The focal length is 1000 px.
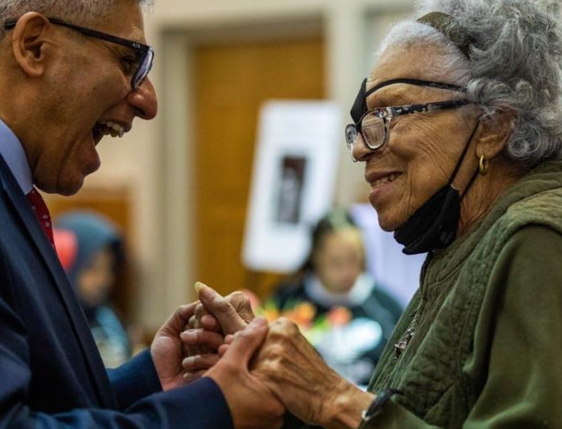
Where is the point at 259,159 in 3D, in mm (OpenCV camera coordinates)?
(-135, -352, 6416)

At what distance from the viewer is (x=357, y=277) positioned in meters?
4.73

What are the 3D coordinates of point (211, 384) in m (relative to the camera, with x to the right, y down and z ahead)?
(-0.11, 0.26, 1.56)

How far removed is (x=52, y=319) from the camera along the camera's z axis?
156 cm

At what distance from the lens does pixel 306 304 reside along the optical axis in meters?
4.71

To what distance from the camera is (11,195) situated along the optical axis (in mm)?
1568

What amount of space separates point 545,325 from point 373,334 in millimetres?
2952

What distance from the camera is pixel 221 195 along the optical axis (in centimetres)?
781

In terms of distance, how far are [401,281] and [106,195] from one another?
11.6 feet

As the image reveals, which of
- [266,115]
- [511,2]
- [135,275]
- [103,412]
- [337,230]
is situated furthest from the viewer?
[135,275]

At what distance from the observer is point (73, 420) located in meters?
1.44

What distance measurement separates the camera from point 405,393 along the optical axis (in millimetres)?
1664

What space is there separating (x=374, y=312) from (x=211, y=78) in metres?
3.59

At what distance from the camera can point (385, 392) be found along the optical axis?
1.57m

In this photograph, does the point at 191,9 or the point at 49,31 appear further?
the point at 191,9

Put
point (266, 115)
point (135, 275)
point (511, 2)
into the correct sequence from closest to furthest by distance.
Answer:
point (511, 2) < point (266, 115) < point (135, 275)

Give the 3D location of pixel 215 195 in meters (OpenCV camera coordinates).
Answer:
(-0.51, -0.15, 7.83)

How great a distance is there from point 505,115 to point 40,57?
817 mm

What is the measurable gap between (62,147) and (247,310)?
583 millimetres

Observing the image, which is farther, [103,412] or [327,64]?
[327,64]

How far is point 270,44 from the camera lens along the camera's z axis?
7.45 metres

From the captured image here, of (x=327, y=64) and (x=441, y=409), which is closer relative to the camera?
(x=441, y=409)

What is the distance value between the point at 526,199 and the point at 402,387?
38 cm
